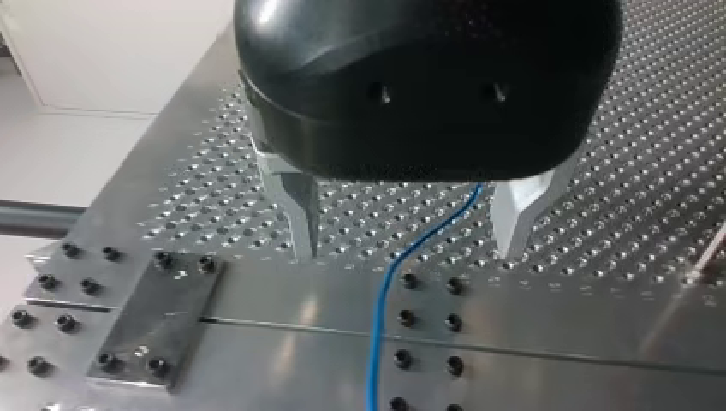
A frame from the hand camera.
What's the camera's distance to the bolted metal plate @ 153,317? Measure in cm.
Around 32.7 centimeters.

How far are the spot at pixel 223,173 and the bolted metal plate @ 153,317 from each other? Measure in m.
Around 0.151 meters.

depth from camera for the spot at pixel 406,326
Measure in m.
Around 0.327 meters.

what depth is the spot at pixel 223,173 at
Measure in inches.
Around 17.3 inches.

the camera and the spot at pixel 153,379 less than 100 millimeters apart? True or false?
False.

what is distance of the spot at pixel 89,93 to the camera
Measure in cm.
Around 166.3 centimeters.

